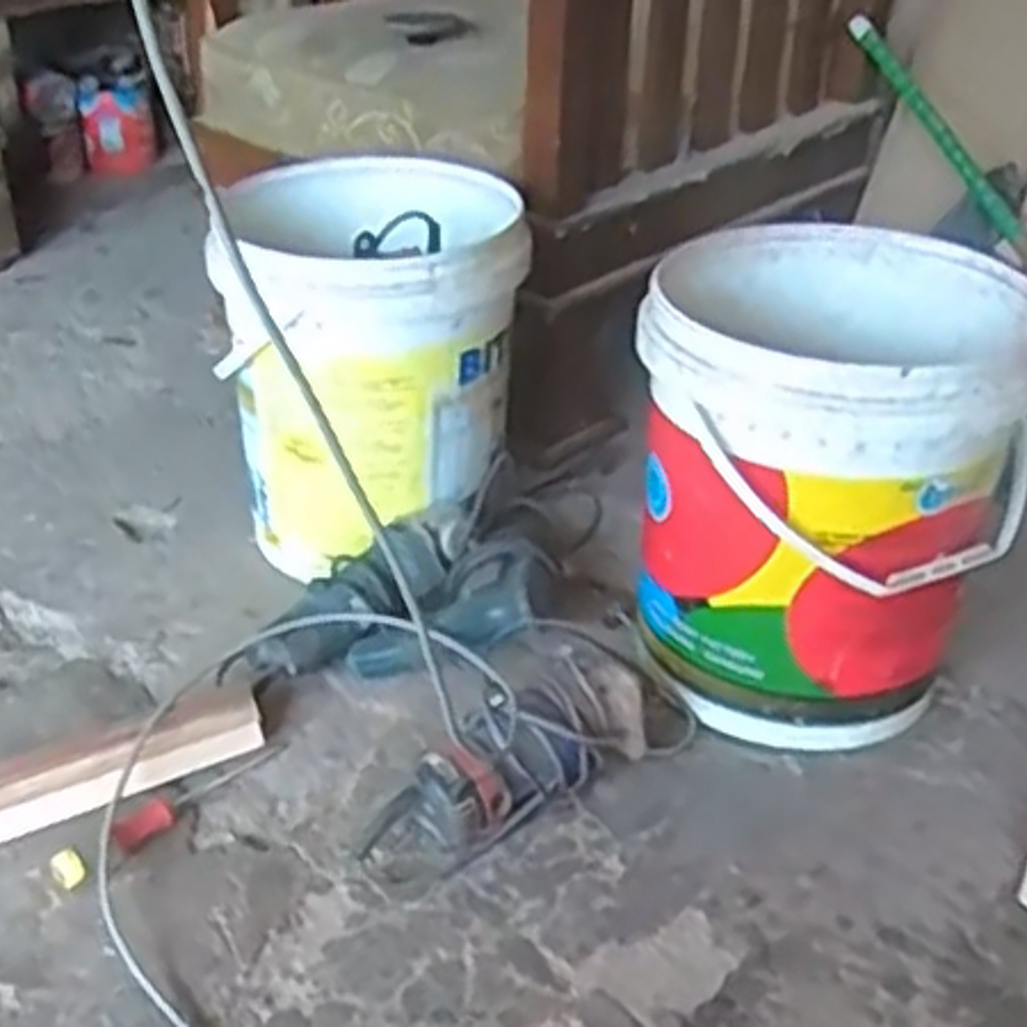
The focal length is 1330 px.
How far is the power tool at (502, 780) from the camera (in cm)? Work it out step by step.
Edges: (360, 852), (641, 680)
Physical size across the line of sight ~ 26.7 cm
Size in the image = sqrt((641 - 360)**2 + (852 - 680)**2) = 329 px
Distance from the camera = focal length * physical size / size in the image = 1330 * 26.7 / 329 = 107.9 cm
